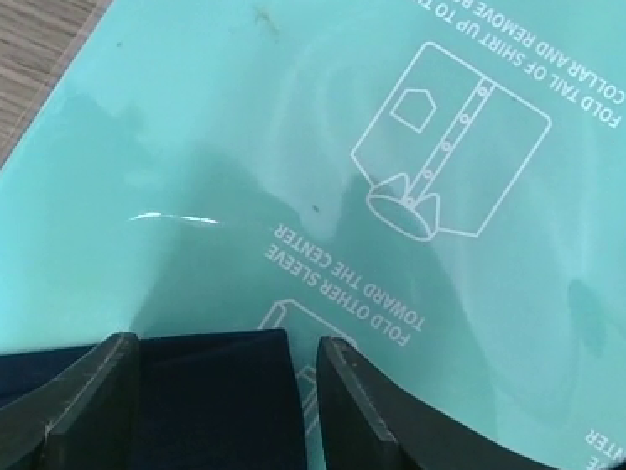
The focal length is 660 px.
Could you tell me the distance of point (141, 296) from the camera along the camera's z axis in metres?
0.152

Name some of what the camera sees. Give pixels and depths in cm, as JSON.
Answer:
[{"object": "mint folding board", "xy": [370, 73], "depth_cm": 15.9}]

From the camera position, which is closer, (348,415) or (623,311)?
(348,415)

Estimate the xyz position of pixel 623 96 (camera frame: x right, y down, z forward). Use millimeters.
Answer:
(71, -32, 162)

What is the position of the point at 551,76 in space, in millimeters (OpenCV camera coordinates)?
(55, -37, 162)

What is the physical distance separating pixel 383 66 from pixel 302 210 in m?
0.039

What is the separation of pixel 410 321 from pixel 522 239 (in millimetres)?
32

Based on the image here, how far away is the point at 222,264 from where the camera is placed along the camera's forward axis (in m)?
0.154

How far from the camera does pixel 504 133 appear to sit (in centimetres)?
16.0

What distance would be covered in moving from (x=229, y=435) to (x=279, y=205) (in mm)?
55

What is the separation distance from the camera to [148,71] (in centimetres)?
15.6

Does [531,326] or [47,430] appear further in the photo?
[531,326]

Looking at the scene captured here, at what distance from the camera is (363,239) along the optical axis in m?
0.156

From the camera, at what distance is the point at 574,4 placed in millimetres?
163

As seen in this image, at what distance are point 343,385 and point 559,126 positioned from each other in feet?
0.278

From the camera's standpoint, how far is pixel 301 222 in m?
0.155

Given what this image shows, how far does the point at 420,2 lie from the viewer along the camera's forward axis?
16.1cm
